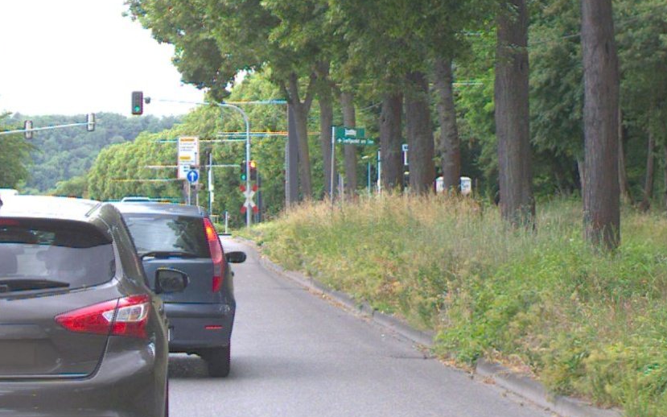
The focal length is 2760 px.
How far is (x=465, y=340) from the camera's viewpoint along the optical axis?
2774cm

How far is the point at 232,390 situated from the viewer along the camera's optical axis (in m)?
21.6

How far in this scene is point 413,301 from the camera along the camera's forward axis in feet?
116

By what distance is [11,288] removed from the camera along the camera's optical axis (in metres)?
13.2

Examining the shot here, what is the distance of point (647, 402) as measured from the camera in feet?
55.3

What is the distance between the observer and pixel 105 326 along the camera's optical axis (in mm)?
13239

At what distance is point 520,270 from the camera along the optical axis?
2895 cm

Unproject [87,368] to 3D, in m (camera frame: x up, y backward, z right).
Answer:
(-0.76, -13.11, -1.17)

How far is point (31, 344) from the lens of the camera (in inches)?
513

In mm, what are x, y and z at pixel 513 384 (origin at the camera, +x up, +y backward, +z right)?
(-1485, -23479, 1526)

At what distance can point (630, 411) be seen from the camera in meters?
18.8

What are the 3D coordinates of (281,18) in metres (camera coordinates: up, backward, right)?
(4.06, -59.13, -1.13)
